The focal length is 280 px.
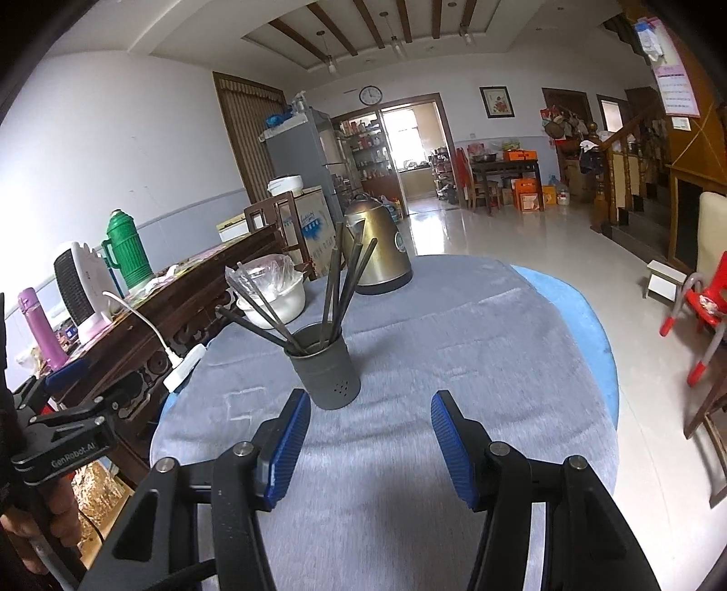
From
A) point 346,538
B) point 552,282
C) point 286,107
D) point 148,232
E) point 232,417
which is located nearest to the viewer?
point 346,538

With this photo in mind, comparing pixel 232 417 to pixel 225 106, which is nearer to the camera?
pixel 232 417

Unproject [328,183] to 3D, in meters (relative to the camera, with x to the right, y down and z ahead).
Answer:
(-0.415, -1.461, 2.699)

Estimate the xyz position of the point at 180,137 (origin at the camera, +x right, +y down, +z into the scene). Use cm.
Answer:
(-147.4, -144.4, 146.9)

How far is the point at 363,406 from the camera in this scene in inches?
14.38

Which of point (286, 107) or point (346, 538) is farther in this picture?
point (286, 107)

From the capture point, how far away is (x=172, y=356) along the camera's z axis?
1.721ft

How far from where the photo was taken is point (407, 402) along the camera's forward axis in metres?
0.350

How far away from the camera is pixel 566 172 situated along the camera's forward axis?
3.277 m

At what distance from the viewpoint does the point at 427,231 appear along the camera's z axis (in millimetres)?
3317

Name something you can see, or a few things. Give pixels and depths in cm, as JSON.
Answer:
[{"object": "grey tablecloth", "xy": [455, 345], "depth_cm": 42.1}, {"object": "dark utensil holder", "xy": [325, 368], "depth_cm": 33.6}]

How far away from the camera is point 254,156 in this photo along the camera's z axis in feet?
7.953

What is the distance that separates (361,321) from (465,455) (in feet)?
1.606

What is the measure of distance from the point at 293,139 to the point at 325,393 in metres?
3.037

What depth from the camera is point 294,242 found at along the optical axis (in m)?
1.714

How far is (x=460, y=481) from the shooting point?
76mm

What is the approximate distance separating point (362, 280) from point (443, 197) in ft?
15.060

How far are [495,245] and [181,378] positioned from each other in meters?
2.628
